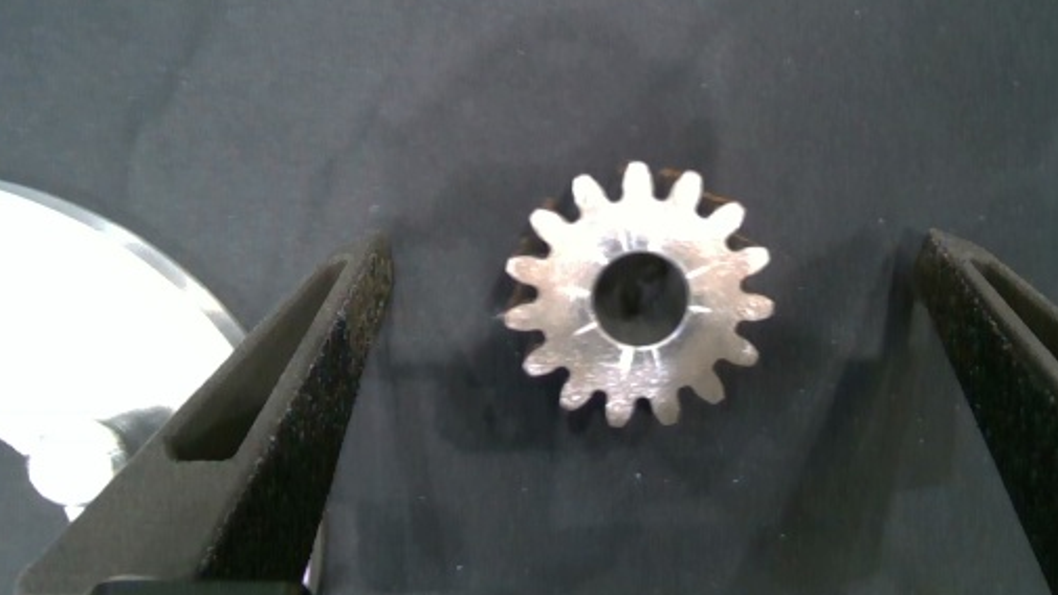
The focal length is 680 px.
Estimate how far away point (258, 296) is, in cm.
13.0
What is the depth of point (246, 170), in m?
0.12
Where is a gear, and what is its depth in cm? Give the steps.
Position in the image: (648, 227)
Edges: (632, 164), (642, 396)
Span in pixels = sqrt((642 - 632)^2 + (396 - 164)^2) = 232 px
True span ≈ 3.7 cm
Distance from the camera = focal length * true span / span in pixels = 680 * 3.7 / 232 = 10.8 cm
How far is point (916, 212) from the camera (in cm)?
13.0
